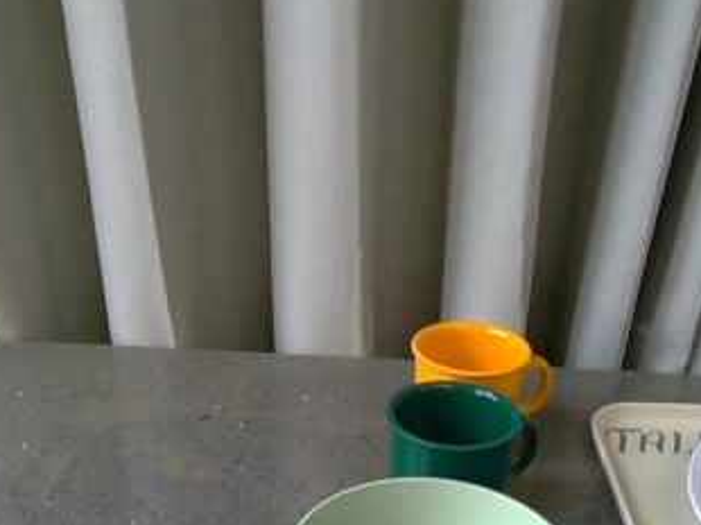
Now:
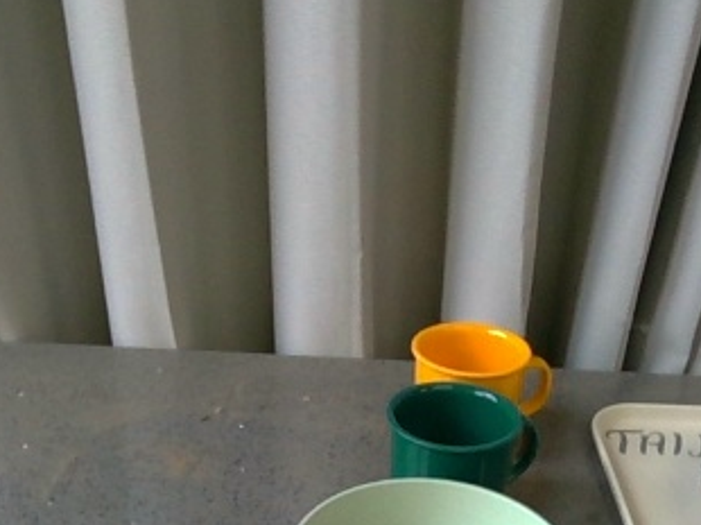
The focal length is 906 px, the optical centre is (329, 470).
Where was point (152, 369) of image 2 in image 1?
[151, 368]
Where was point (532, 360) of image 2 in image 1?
[532, 359]
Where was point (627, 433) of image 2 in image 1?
[626, 432]
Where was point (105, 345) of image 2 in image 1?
[104, 343]
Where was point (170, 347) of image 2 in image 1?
[169, 346]
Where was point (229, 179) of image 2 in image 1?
[228, 178]
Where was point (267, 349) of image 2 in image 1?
[267, 348]
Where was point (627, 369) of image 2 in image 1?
[627, 368]
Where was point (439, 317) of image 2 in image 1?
[439, 316]
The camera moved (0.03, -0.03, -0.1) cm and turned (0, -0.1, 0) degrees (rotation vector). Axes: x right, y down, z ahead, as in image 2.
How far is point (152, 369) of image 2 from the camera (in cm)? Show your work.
Same point in image 1: (151, 368)
Lens distortion: small
Without the rotation = (151, 368) rotated by (0, 0.1, 0) degrees = (153, 368)
Disparity in x = 153 - 152 = 1 px, too small to triangulate
Estimated depth ≈ 68.0 cm
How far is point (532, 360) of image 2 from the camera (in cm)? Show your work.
Same point in image 1: (532, 359)
Lens distortion: small
Without the rotation = (532, 359) rotated by (0, 0.1, 0) degrees = (534, 359)
Disparity in x = 534 - 532 = 2 px, too small to triangulate
Estimated depth ≈ 57.2 cm
